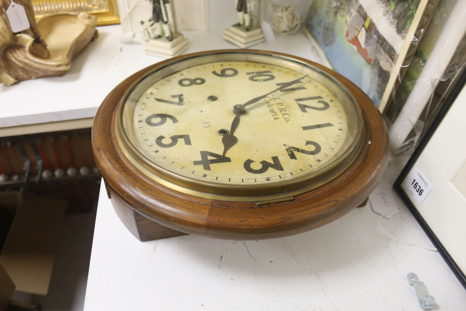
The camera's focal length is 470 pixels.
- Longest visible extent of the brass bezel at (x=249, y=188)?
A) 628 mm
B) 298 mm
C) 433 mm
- B
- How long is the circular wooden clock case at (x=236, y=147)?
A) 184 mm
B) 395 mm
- B
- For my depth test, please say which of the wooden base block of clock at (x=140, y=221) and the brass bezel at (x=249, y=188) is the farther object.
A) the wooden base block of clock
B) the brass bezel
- A
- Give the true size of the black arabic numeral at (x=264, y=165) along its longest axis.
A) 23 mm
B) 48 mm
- B
